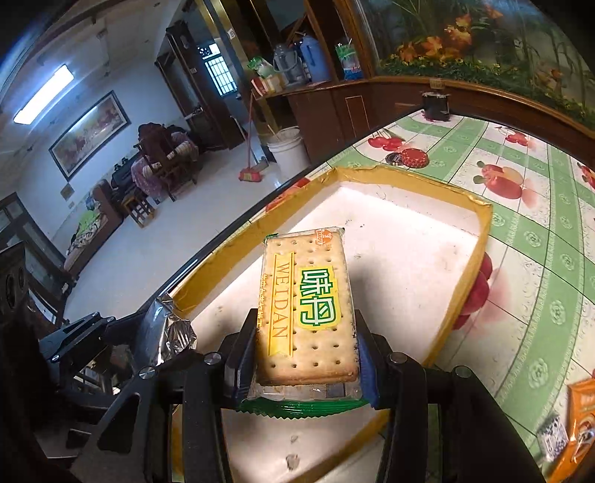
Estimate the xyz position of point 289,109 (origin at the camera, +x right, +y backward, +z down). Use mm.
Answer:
(-120, -1709, -1285)

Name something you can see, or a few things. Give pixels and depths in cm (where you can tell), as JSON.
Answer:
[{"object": "Weidan cracker pack", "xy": [305, 308], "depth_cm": 10.5}, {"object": "worktop", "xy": [539, 260]}]

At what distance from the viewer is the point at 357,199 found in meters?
0.25

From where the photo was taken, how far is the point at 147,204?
2.72 metres

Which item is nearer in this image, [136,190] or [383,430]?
[383,430]

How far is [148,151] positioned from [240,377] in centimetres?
322.1

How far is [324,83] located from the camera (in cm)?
114.4

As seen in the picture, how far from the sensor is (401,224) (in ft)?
0.68

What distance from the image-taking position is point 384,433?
0.10 meters

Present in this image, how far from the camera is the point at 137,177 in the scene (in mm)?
2430

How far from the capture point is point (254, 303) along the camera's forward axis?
0.671ft

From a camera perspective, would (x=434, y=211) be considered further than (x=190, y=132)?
No

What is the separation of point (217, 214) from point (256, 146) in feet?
3.21

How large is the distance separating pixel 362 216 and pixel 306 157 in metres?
1.72

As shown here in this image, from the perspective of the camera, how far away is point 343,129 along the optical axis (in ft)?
4.13

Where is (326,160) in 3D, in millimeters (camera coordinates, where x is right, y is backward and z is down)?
(33, -310, -138)

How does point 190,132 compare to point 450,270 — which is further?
point 190,132

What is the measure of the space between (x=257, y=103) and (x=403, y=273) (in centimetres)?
215.7
